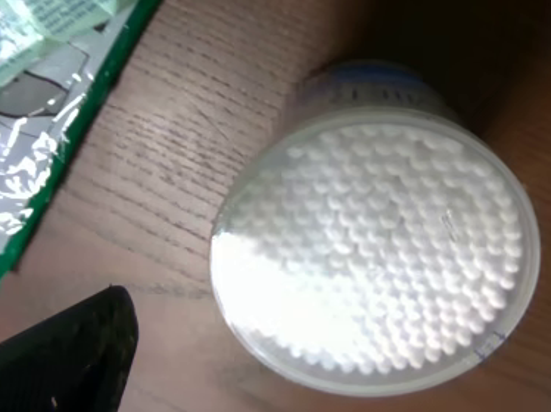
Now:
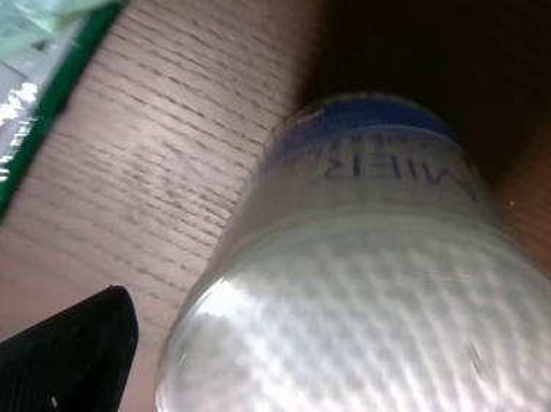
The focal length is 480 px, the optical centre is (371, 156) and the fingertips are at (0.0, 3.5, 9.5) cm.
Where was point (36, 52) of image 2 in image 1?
[96, 34]
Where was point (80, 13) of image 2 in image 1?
out of view
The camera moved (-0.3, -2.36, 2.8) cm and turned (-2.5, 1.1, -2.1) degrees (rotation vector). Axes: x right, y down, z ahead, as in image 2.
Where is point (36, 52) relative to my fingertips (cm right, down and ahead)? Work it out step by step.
In image 1: (96, 34)
Lens distortion: small
Corrected for the turn = (96, 34) rotated by (2.5, -1.1, 2.1) degrees = (85, -1)
Disparity in y = -1 − 52 = -53 px
Pixels from centre = -1 − 156 = -157 px
Depth = (focal length × move down − pixels from centre × move ahead) / disparity = (480 × (-2.36) − (-157) × 2.8) / (-53) = (-1132.8 − (-439.6)) / (-53) = -693.2 / (-53) = 13.1 cm
Right of the camera ≈ -9.3 cm
Down from the camera ≈ -2.9 cm
Offset = (right, down, depth) − fingertips = (-9.3, -2.9, 13.1) − (0.0, 3.5, 9.5) = (-9.3, -6.4, 3.6) cm
If I closed now, would that point be between the fingertips? no
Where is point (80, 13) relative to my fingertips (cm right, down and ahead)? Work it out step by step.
In image 1: out of view, so can't triangulate
Depth ≈ 11.8 cm
Right of the camera = (x − centre x) × depth / focal length = (80 − 371) × 11.8 / 480 = -7.2 cm
Down from the camera = (y − centre y) × depth / focal length = (13 − 156) × 11.8 / 480 = -3.5 cm
Offset = (right, down, depth) − fingertips = (-7.2, -3.5, 11.8) − (0.0, 3.5, 9.5) = (-7.2, -7.0, 2.3) cm
If I closed now, would that point be between the fingertips? no
